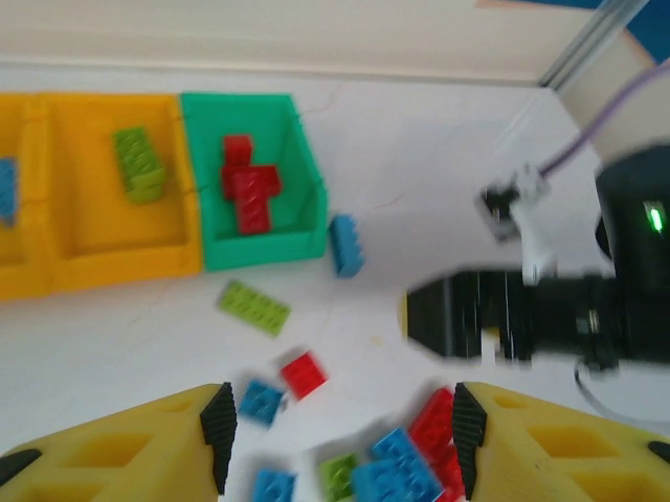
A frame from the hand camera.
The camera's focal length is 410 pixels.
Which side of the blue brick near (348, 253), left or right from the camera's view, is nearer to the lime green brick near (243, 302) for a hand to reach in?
left

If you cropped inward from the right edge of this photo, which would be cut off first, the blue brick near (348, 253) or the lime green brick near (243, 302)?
the blue brick

